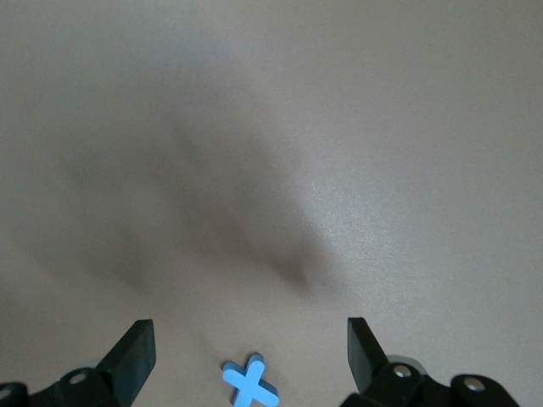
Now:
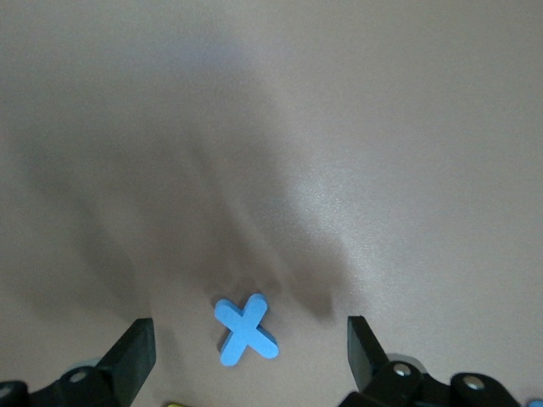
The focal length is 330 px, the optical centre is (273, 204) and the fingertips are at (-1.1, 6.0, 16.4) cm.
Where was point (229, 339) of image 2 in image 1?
[237, 395]
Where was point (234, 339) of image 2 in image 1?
[241, 395]
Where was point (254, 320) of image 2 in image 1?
[256, 378]
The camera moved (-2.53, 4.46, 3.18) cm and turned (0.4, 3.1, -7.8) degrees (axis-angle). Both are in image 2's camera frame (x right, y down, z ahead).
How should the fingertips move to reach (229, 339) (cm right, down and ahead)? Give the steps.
Same point in image 1: (237, 395)
Lens distortion: small
Without the rotation = (237, 395) rotated by (-0.4, -3.1, 7.8) degrees = (192, 392)
Shift in y = 392 - 339 = 53 px
Pixels from centre = 392 - 204 = 188 px
Depth = (focal length * move down - pixels from centre * move ahead) / shift = (330 * 4.46 - 188 * 3.18) / 53 = (1471.8 - 597.84) / 53 = 873.96 / 53 = 16.5 cm
Right of the camera = (x - centre x) * depth / focal length = (229 - 273) * 16.5 / 330 = -2.2 cm
Down from the camera = (y - centre y) * depth / focal length = (339 - 204) * 16.5 / 330 = 6.8 cm
Offset = (right, down, depth) - fingertips = (-2.2, 6.8, 16.5) - (-1.1, 6.0, 16.4) = (-1.1, 0.8, 0.1) cm
Between the fingers? yes
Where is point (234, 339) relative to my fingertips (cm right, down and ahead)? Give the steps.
Same point in image 1: (241, 395)
Lens distortion: small
Without the rotation = (241, 395) rotated by (-0.4, -3.1, 7.8) degrees = (197, 392)
Shift in y = 392 - 339 = 53 px
Pixels from centre = 392 - 204 = 188 px
Depth = (focal length * move down - pixels from centre * move ahead) / shift = (330 * 4.46 - 188 * 3.18) / 53 = (1471.8 - 597.84) / 53 = 873.96 / 53 = 16.5 cm
Right of the camera = (x - centre x) * depth / focal length = (234 - 273) * 16.5 / 330 = -1.9 cm
Down from the camera = (y - centre y) * depth / focal length = (339 - 204) * 16.5 / 330 = 6.8 cm
Offset = (right, down, depth) - fingertips = (-1.9, 6.8, 16.5) - (-1.1, 6.0, 16.4) = (-0.8, 0.8, 0.1) cm
Between the fingers? yes
